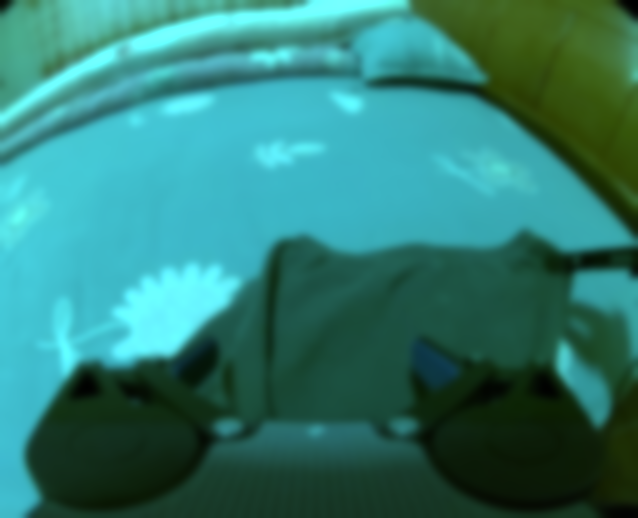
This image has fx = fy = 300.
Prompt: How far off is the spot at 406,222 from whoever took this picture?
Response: 34.7 centimeters

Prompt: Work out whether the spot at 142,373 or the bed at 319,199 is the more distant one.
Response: the bed at 319,199

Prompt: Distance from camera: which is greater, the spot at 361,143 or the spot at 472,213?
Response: the spot at 361,143

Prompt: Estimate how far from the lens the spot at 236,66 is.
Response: 66.2 centimeters

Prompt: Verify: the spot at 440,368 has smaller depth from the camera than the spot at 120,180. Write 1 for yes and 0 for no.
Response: 1

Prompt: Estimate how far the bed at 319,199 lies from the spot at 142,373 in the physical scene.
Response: 31.9 centimeters

